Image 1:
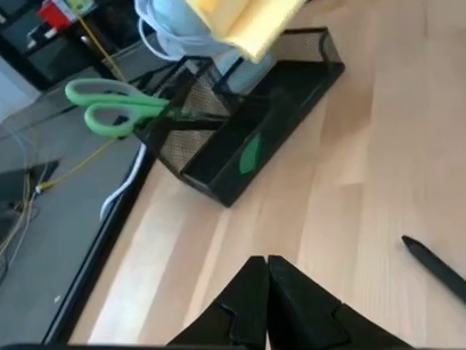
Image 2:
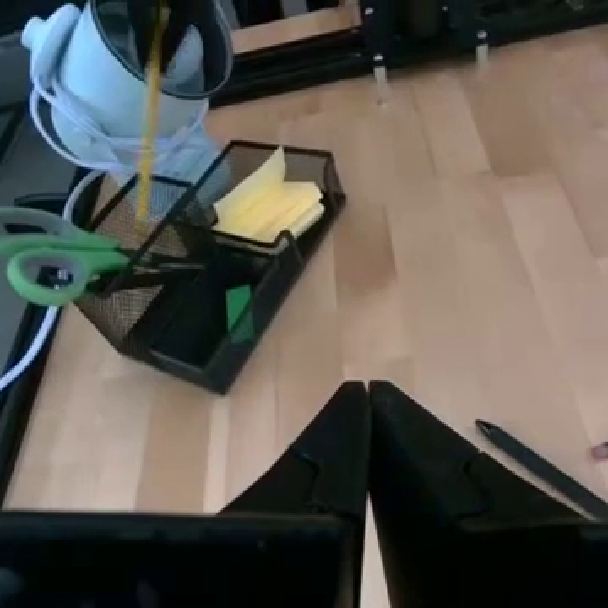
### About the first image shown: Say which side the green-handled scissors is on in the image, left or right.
left

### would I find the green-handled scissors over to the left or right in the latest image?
left

